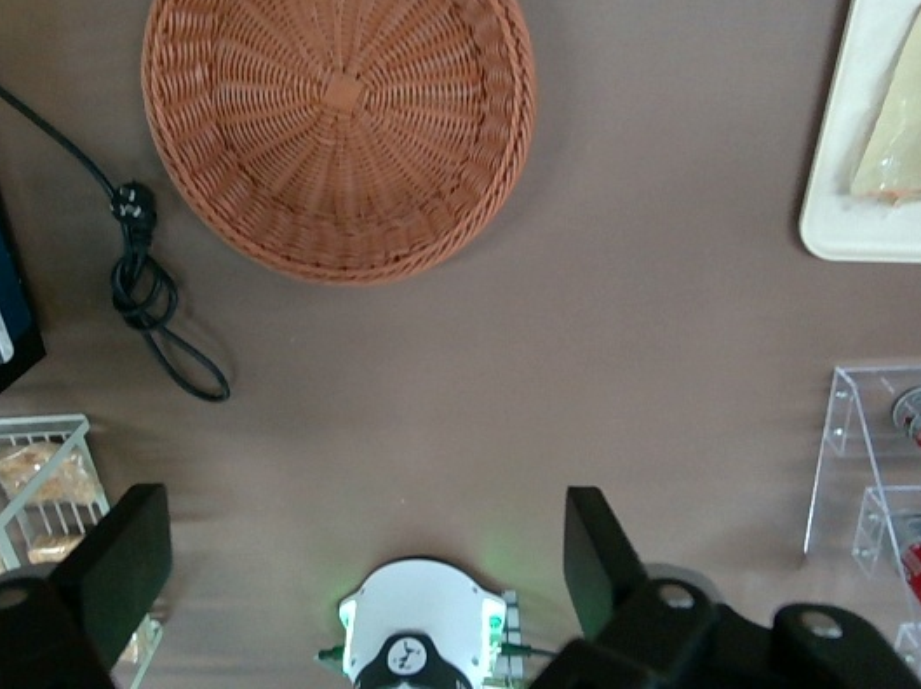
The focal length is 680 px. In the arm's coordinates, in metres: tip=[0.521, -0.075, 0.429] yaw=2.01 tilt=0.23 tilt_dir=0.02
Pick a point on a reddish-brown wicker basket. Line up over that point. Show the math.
Reddish-brown wicker basket: at (338, 61)
Going straight down, the gripper lands at: (452, 158)
Error right in the picture ≈ -0.090 m
Error up in the picture ≈ 0.077 m
Picture right, in the arm's axes = (cos(yaw), sin(yaw)) = (cos(2.01), sin(2.01)) = (-0.425, 0.905)
Picture up, in the arm's axes = (-sin(yaw), cos(yaw)) = (-0.905, -0.425)
Move = error right · picture right + error up · picture up = -0.090 · (-0.425, 0.905) + 0.077 · (-0.905, -0.425) = (-0.031, -0.114) m
New position = tip + move = (0.521, -0.075) + (-0.031, -0.114) = (0.490, -0.189) m
Length of the move = √((-0.031)² + (-0.114)²) = 0.118 m
Lined up before moving (within 0.02 m)? 0.118 ≥ 0.02, so no
